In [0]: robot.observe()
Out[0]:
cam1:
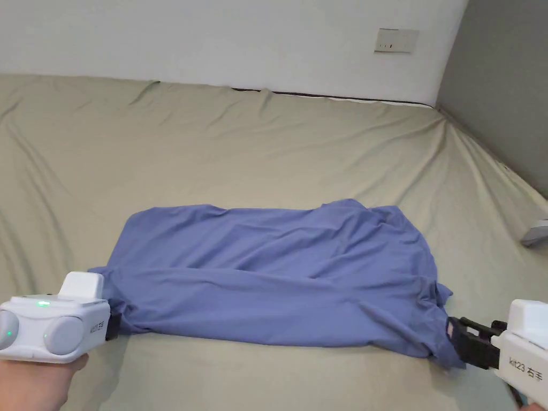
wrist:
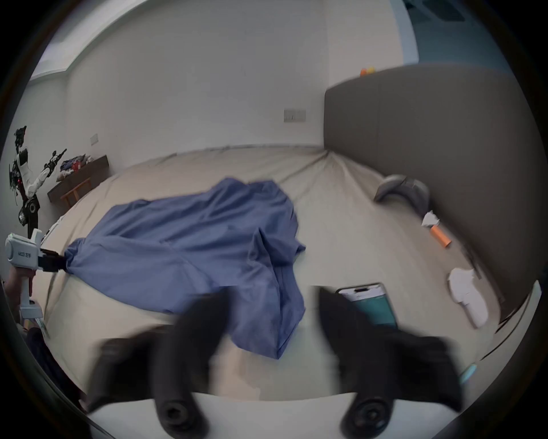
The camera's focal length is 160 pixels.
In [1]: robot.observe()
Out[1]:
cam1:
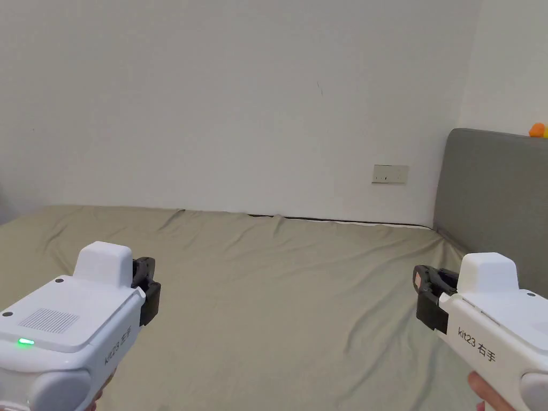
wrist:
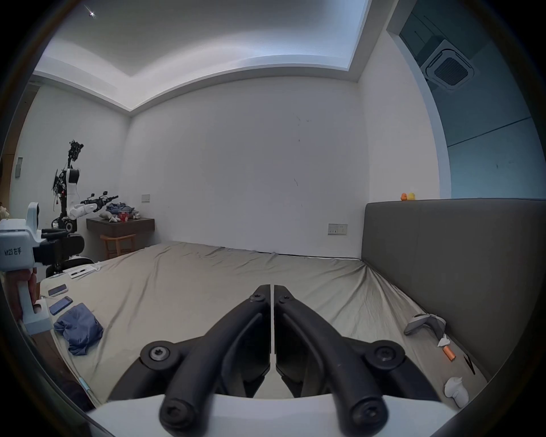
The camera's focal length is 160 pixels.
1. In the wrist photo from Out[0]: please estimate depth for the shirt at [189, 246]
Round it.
25 centimetres
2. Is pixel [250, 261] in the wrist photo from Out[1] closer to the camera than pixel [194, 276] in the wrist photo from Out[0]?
no
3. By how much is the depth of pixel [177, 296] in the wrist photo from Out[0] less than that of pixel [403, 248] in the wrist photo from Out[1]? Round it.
52 centimetres
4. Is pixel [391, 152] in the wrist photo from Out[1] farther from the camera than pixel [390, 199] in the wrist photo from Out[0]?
yes
